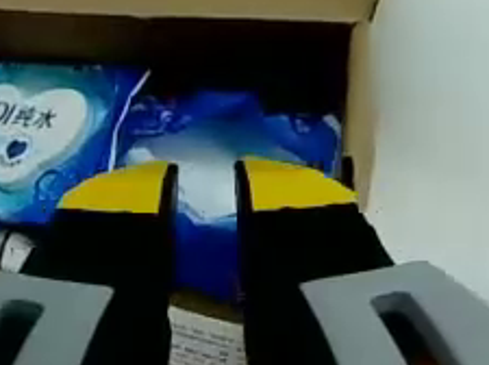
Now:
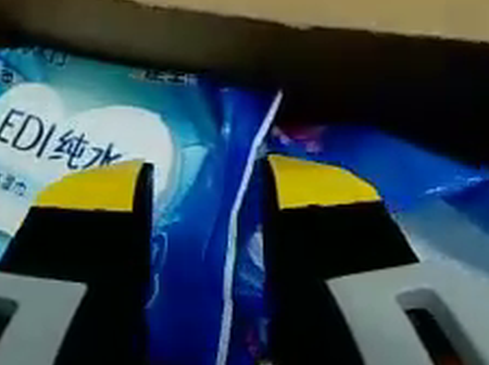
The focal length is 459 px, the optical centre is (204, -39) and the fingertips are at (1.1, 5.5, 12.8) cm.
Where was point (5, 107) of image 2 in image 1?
out of view
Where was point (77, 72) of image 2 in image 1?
[30, 73]
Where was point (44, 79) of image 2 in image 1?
[8, 80]
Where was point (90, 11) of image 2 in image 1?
[39, 26]
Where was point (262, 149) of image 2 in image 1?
[138, 104]
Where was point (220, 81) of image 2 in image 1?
[114, 66]
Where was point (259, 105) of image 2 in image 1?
[138, 80]
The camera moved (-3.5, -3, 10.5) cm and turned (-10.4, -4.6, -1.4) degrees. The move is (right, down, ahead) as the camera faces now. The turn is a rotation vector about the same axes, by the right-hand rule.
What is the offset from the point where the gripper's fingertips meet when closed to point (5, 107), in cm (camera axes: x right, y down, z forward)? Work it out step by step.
In image 1: out of view, so can't triangulate
Depth by eye ≈ 19.2 cm
Right of the camera ≈ -9.3 cm
Down from the camera ≈ 6.8 cm
Offset = (right, down, depth) − fingertips = (-9.3, 6.8, 19.2) − (1.1, 5.5, 12.8) = (-10.4, 1.3, 6.4) cm
If I closed now, would that point be between the fingertips? no
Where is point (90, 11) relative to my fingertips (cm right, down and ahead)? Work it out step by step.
In image 1: (39, 26)
Lens distortion: small
Without the rotation = (39, 26) rotated by (10.4, 4.6, 1.4) degrees = (80, -62)
Parallax in y = -62 − 11 = -73 px
Pixels from centre = -62 − (-39) = -23 px
Depth = (focal length × move down − pixels from centre × move ahead) ÷ parallax = (459 × (-3) − (-23) × 10.5) ÷ (-73) = (-1377 − (-241.5)) ÷ (-73) = -1135.5 ÷ (-73) = 15.6 cm
Right of the camera ≈ -4.0 cm
Down from the camera ≈ 1.8 cm
Offset = (right, down, depth) − fingertips = (-4.0, 1.8, 15.6) − (1.1, 5.5, 12.8) = (-5.1, -3.7, 2.8) cm
If I closed now, would that point be between the fingertips? no
